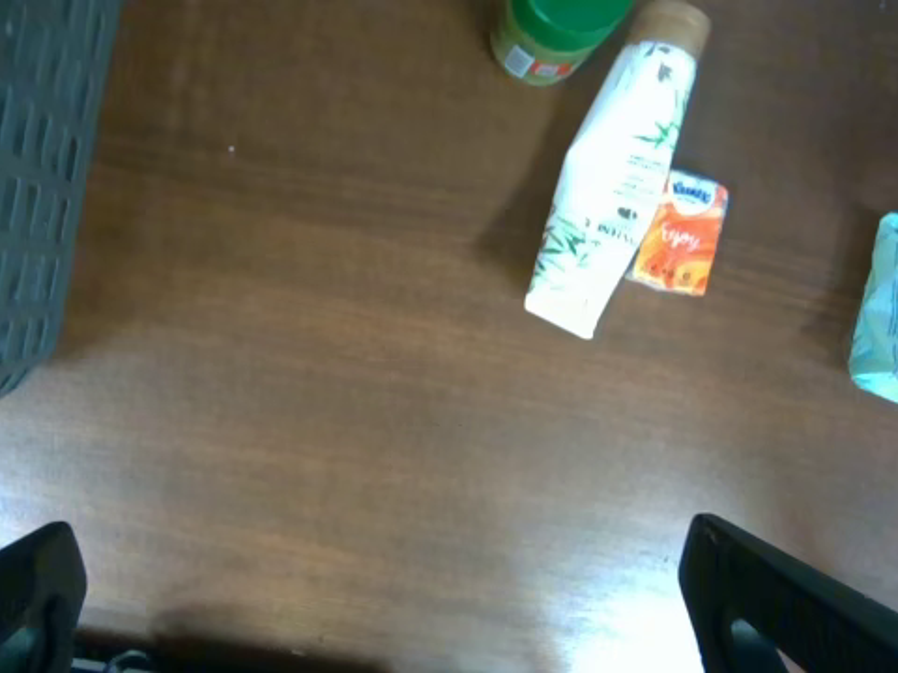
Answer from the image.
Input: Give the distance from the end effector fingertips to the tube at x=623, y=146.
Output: Around 14.3 in to the tube at x=623, y=146.
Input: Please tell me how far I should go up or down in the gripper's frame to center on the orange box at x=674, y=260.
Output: The gripper should go 2.3 in down.
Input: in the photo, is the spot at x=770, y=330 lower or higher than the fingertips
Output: The spot at x=770, y=330 is higher in the photo.
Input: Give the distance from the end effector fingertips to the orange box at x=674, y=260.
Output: Around 14.5 in to the orange box at x=674, y=260.
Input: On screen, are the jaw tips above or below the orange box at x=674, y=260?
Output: The jaw tips appear below the orange box at x=674, y=260 in the photo.
